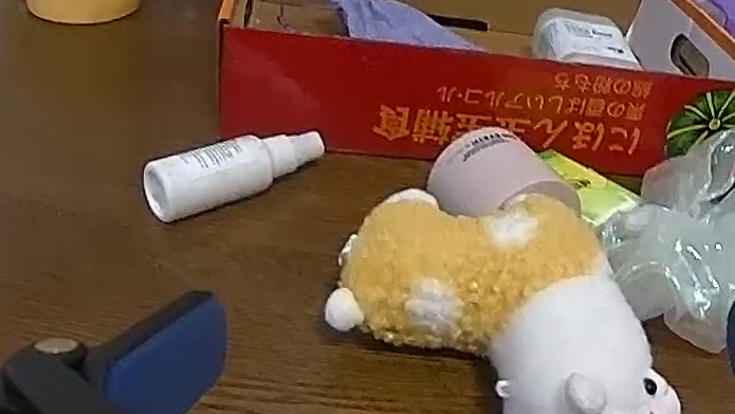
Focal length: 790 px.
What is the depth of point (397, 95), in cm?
42.5
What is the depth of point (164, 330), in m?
0.110
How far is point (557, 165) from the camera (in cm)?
43.0
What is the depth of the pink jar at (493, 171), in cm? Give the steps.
True size ≈ 5.9 cm
Edge pixels: (429, 172), (553, 171)
Size in pixels = √((553 − 429)² + (172 − 171)²) = 124 px
Distance from the camera = focal length × true size ÷ size in pixels = 790 × 5.9 ÷ 124 = 37.6 cm
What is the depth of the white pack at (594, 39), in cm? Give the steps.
True size ≈ 7.1 cm
Edge pixels: (533, 31), (630, 44)
Size in pixels = √((630 − 533)² + (44 − 31)²) = 98 px
Distance from the camera = focal length × true size ÷ size in pixels = 790 × 7.1 ÷ 98 = 57.2 cm
